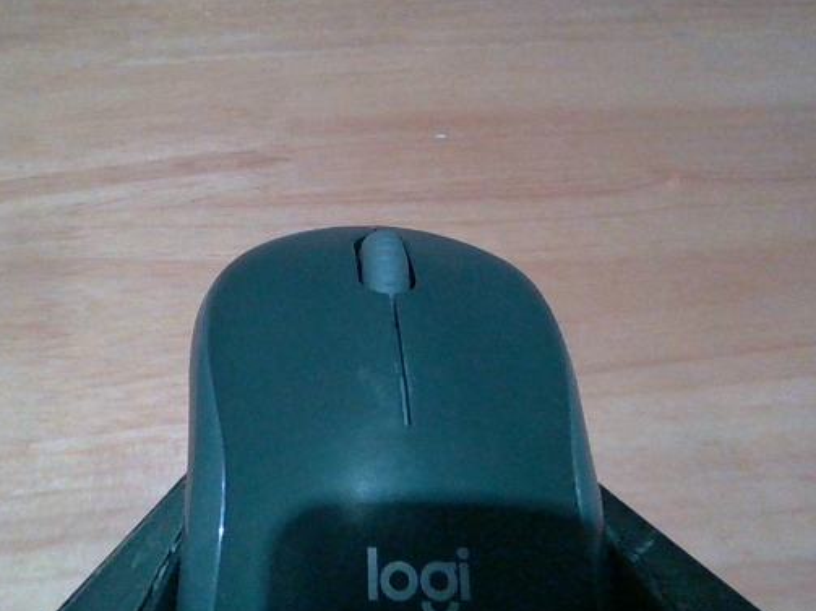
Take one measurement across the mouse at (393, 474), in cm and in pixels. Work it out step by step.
True size ≈ 5.1 cm
Edges: (187, 474), (594, 474)
Size in the image = 594 − 187 = 407 px
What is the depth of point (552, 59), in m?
0.24
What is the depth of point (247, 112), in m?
0.21
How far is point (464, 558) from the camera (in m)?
0.07
